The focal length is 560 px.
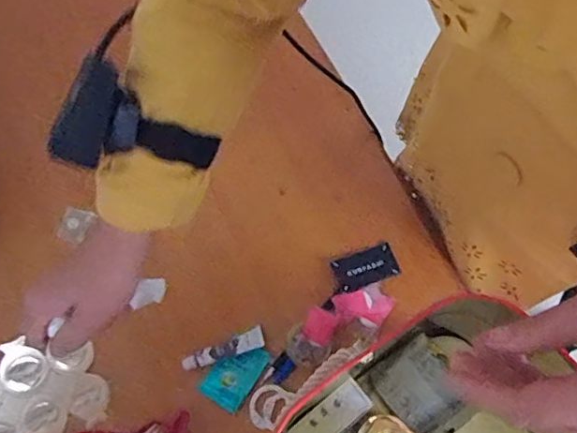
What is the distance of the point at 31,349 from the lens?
46.6 cm

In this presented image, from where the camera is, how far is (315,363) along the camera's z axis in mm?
579

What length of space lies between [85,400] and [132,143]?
236mm

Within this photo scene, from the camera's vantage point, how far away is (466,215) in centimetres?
51.4

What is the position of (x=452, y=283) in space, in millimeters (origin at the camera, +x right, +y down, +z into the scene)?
(181, 74, 602)

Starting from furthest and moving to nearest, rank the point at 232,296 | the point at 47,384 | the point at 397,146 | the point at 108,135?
the point at 397,146 > the point at 232,296 > the point at 47,384 > the point at 108,135

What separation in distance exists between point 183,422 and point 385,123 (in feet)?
1.423

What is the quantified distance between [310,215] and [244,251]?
0.088 meters

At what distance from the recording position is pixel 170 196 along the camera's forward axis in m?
0.416

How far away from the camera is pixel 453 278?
604mm

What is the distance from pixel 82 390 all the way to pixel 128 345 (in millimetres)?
104

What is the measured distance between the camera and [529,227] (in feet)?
1.474

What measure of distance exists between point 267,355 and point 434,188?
0.817ft

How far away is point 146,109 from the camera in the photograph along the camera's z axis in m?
0.388

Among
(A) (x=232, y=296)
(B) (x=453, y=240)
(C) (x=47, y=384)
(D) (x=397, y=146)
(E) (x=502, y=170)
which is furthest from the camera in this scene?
(D) (x=397, y=146)

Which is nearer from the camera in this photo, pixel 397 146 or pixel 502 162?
pixel 502 162

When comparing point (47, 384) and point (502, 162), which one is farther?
point (47, 384)

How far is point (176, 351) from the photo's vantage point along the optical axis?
0.603 metres

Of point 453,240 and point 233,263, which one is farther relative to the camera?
point 233,263

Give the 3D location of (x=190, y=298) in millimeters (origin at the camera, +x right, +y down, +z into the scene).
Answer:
(-104, 90, 626)

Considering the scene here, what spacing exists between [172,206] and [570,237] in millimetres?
300

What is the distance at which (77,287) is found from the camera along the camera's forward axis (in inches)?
17.22

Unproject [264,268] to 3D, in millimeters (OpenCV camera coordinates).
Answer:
(-25, 60, 649)
